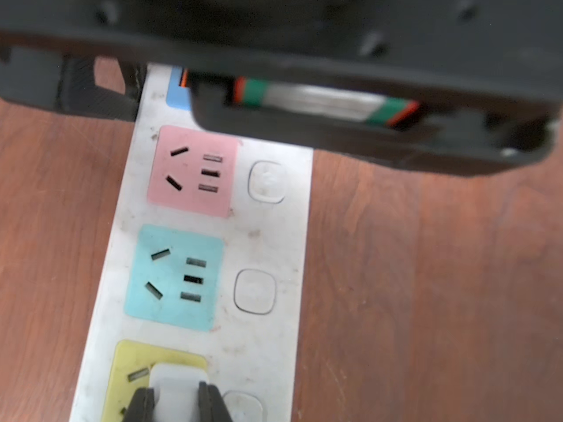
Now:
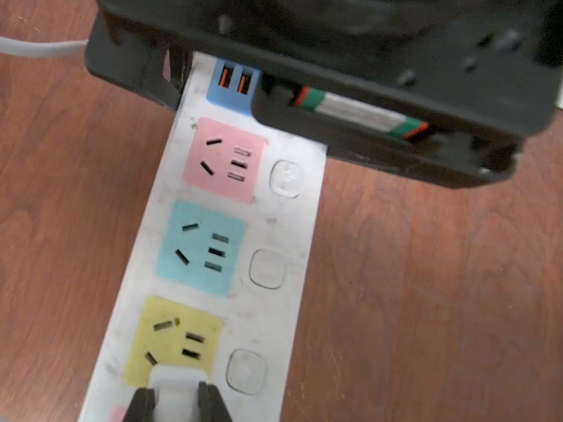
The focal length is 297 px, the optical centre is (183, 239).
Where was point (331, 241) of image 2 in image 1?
[323, 242]
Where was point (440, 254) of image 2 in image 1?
[459, 243]
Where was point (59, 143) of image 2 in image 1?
[15, 166]
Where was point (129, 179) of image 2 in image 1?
[90, 197]
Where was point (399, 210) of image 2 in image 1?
[405, 196]
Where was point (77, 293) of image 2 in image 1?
[41, 328]
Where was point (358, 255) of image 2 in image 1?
[357, 255]
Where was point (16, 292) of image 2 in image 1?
out of view
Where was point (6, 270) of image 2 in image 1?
out of view
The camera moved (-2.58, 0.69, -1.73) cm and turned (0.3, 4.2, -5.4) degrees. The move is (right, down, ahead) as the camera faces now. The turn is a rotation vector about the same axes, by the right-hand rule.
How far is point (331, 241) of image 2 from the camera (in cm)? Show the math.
In image 1: (323, 242)
Lens distortion: small
With the camera's turn undone = (323, 242) rotated by (-0.3, -4.2, 5.4) degrees = (296, 255)
Shift in x = 296 - 331 = -35 px
Pixels from centre = 296 - 183 = 113 px
Depth = (focal length * move right - pixels from centre * move ahead) / shift = (297 * (-2.58) - 113 * (-1.73)) / (-35) = (-766.26 - (-195.49)) / (-35) = -570.77 / (-35) = 16.3 cm
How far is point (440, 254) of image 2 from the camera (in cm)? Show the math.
In image 1: (459, 243)
Lens distortion: small
With the camera's turn undone = (459, 243) rotated by (-0.3, -4.2, 5.4) degrees = (420, 268)
Shift in x = 420 - 440 = -20 px
Pixels from centre = 420 - 183 = 237 px
Depth = (focal length * move right - pixels from centre * move ahead) / shift = (297 * (-2.58) - 237 * (-1.73)) / (-20) = (-766.26 - (-410.01)) / (-20) = -356.25 / (-20) = 17.8 cm
